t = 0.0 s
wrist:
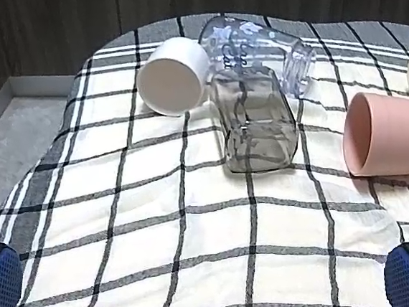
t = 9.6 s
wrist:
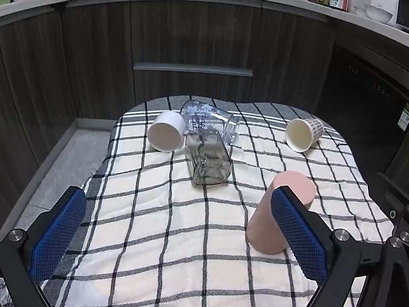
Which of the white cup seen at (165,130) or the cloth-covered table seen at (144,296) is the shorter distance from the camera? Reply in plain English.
Going with the cloth-covered table.
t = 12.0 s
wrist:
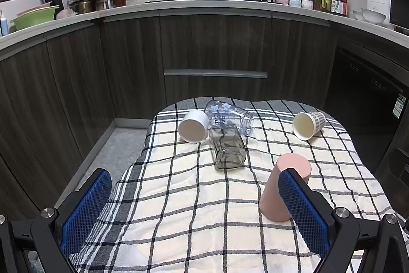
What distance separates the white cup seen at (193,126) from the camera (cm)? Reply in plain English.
The camera is 48.2 centimeters from the white cup seen at (193,126).
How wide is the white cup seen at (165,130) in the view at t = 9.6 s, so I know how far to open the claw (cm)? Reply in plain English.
7.2 centimeters
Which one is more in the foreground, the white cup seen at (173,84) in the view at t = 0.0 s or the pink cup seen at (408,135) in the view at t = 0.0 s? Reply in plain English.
It looks like the pink cup is nearer.
